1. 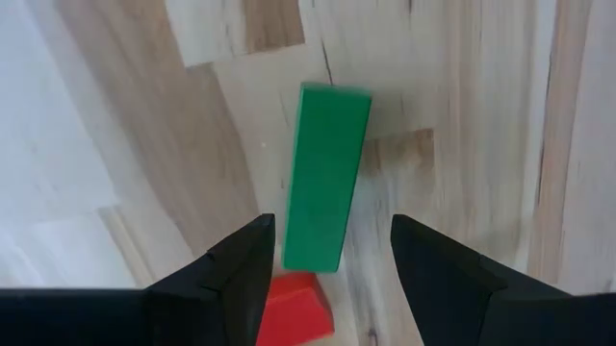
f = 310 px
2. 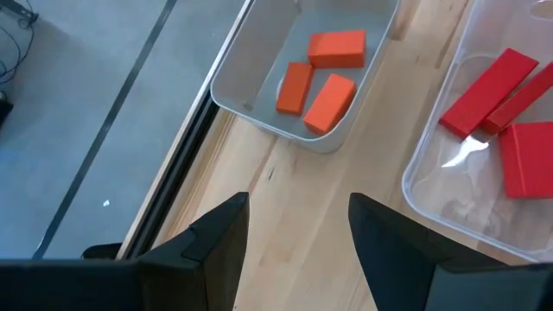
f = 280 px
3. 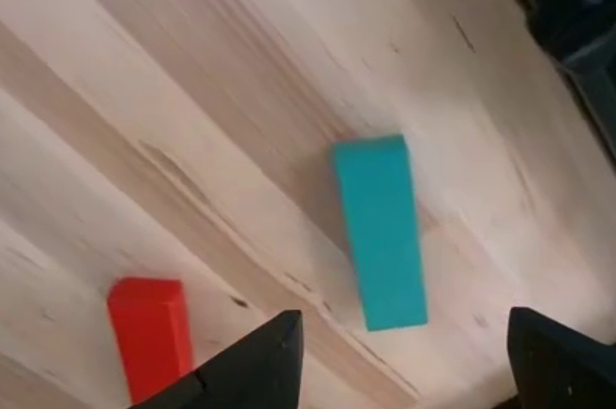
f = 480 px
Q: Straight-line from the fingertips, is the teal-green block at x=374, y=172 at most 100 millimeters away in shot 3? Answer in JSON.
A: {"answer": true}
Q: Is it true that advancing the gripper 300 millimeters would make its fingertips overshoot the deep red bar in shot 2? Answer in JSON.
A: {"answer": true}
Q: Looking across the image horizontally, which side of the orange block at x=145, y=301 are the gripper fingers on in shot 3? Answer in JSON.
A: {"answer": "right"}
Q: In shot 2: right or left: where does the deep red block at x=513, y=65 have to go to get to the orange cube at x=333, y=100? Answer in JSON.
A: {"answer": "left"}
